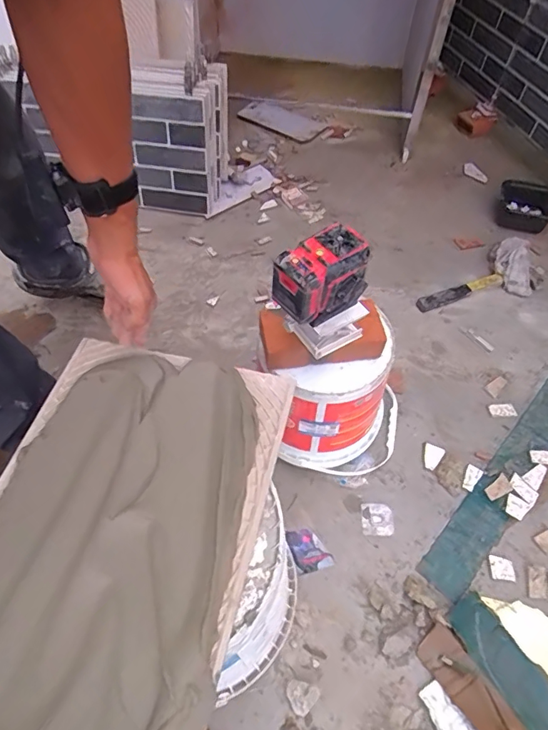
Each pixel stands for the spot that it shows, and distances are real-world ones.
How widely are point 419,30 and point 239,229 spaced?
120.1 cm

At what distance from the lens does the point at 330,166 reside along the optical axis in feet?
5.682

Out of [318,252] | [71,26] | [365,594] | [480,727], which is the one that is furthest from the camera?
[365,594]

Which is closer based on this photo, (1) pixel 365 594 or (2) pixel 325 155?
(1) pixel 365 594

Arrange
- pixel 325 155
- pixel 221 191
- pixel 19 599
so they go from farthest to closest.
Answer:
pixel 325 155 > pixel 221 191 > pixel 19 599

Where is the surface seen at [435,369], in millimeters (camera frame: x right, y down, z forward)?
(405, 10, 1206)

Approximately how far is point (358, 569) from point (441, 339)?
66.6 cm

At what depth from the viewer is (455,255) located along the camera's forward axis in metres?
1.587

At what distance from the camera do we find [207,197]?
1.422 meters

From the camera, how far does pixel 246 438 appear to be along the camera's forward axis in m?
0.555

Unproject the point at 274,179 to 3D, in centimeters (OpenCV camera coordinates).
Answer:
(0.3, -63.5, 164.3)

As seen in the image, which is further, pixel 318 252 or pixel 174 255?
pixel 174 255

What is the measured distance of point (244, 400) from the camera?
585mm

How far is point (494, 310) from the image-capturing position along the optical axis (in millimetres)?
1415

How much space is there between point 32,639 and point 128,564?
104 mm

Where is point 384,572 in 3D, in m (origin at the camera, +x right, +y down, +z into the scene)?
(0.201, 0.378, 0.876)

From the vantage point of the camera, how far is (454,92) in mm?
2370

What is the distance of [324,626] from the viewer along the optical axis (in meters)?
0.821

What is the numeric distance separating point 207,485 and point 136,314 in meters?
0.214

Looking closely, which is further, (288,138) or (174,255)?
(288,138)

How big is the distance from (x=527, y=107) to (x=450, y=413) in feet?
6.056

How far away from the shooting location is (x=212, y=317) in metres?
1.219

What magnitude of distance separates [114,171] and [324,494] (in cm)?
71.7
